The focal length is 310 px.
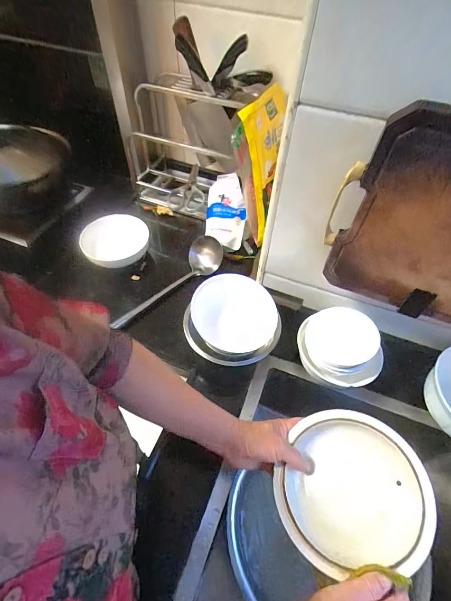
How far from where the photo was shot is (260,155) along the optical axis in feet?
1.917

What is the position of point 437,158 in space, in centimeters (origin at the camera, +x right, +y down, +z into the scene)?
(22.1, -14.9, 32.4)

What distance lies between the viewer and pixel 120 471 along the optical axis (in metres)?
0.306

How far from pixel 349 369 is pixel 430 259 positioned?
8.44 inches

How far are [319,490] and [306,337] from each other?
9.50 inches

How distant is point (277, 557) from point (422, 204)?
606mm

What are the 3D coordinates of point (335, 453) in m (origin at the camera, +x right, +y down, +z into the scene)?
(0.155, 0.216, 0.434)

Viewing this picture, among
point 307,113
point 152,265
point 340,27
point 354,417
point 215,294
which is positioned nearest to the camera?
point 340,27

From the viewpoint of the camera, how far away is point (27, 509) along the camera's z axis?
208 millimetres

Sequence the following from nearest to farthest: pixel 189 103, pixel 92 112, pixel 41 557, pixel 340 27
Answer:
1. pixel 41 557
2. pixel 340 27
3. pixel 189 103
4. pixel 92 112

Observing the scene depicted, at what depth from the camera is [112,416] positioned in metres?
0.335

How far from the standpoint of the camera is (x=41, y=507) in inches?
8.60

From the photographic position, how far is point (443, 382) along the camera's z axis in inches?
21.91

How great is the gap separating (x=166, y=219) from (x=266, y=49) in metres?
0.458

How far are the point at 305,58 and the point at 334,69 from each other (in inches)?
1.35

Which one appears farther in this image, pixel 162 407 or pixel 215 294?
pixel 215 294

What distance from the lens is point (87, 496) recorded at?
26.2 centimetres

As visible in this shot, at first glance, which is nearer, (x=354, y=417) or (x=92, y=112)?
(x=354, y=417)

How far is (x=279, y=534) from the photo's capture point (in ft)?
1.846

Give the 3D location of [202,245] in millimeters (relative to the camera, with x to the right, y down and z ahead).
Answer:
(-53, -127, 714)

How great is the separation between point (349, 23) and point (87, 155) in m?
0.894

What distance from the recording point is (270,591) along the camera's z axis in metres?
0.509

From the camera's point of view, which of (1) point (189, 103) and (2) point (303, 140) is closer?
(2) point (303, 140)
